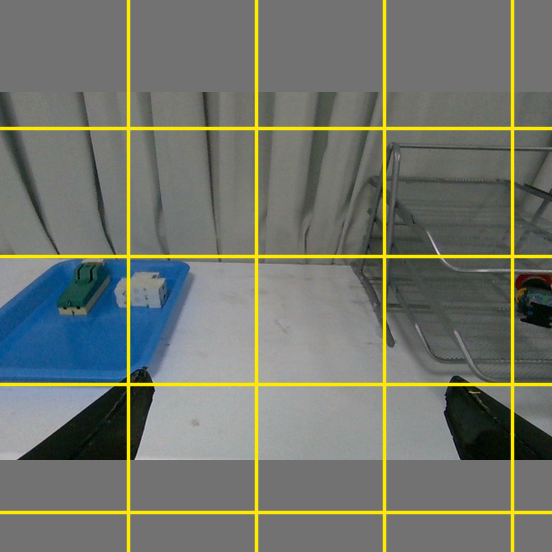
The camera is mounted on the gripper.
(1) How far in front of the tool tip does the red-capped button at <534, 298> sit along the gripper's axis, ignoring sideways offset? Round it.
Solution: 0.29 m
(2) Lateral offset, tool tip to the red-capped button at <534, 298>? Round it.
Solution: 0.31 m right
